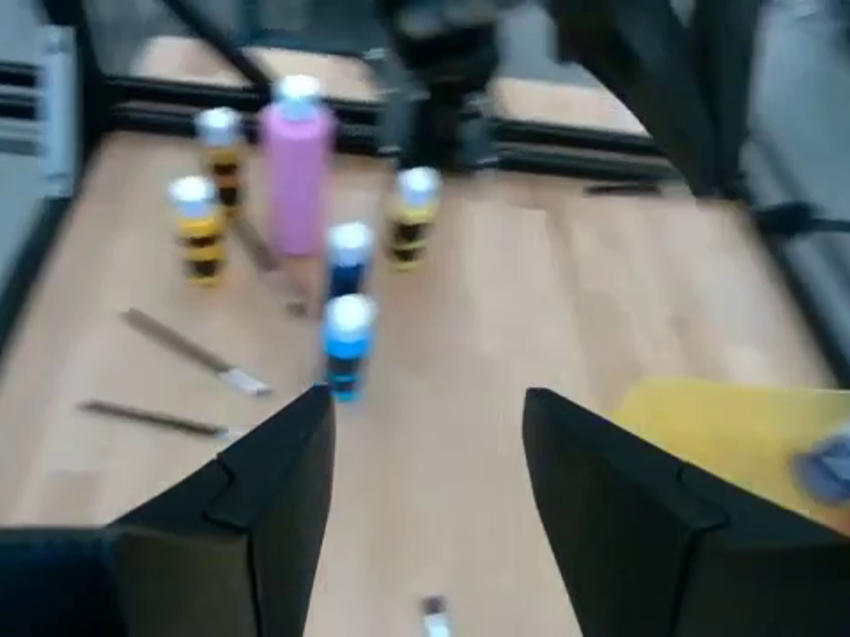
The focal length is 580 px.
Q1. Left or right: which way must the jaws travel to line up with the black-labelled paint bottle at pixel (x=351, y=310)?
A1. left

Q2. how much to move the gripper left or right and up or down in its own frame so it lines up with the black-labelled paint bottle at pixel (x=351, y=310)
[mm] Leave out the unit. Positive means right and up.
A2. (-31, -77)

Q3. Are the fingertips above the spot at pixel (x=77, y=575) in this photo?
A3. yes

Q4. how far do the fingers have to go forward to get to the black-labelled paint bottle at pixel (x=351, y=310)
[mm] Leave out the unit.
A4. 263

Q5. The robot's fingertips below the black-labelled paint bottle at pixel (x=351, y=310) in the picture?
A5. yes

